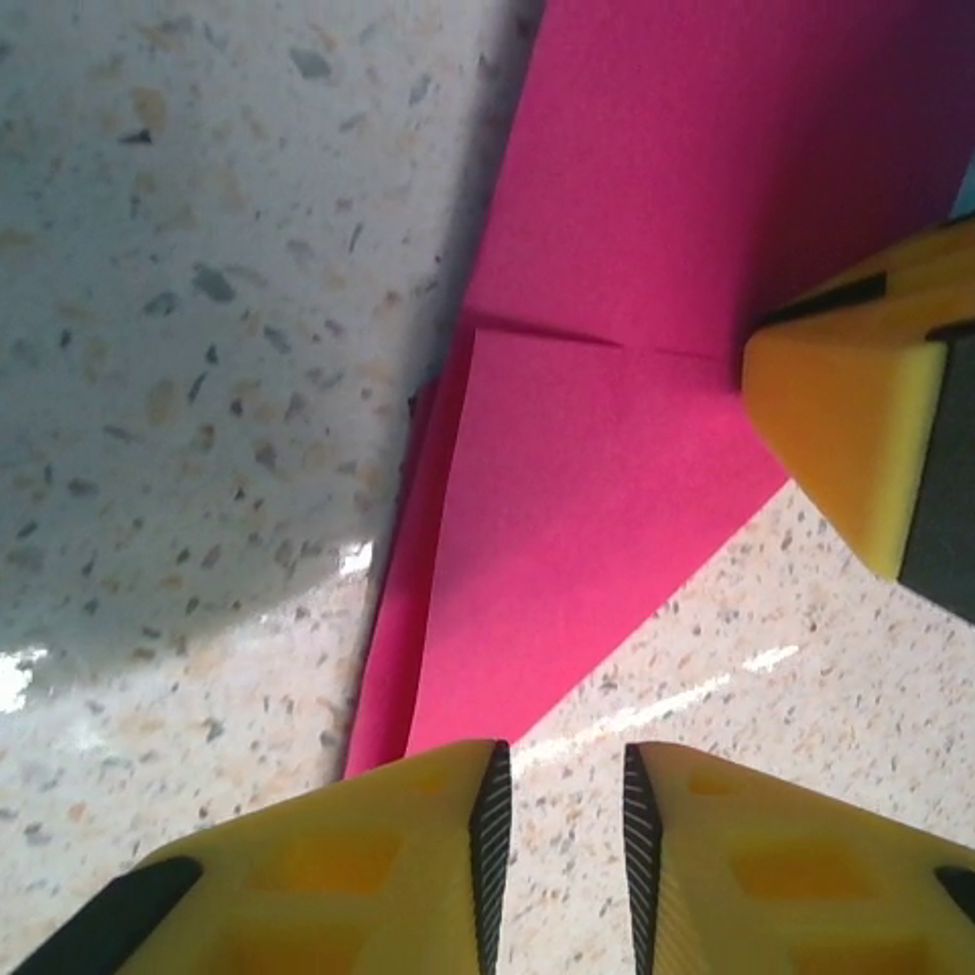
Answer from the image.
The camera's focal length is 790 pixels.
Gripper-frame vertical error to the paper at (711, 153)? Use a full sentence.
For the arm to point straight at the paper at (711, 153), its up/down shift in gripper coordinates is 6.4 centimetres up.
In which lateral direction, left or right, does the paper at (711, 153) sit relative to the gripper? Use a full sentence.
To reach the paper at (711, 153), the hand has to go right.
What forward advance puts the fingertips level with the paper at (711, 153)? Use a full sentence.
For the fingertips to be even with the paper at (711, 153), the arm must advance 5.9 centimetres.
